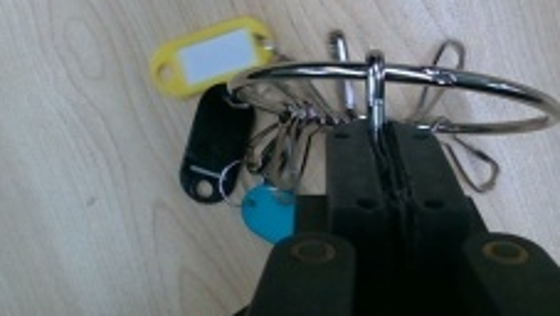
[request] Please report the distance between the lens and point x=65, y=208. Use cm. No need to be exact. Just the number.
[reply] 22
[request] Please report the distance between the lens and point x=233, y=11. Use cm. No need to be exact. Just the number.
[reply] 20
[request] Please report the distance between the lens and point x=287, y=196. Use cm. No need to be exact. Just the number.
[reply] 20
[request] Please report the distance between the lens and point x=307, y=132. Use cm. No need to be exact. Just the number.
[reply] 20
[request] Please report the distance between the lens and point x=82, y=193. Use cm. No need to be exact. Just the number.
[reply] 22
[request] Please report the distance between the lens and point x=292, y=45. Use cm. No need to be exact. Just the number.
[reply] 20
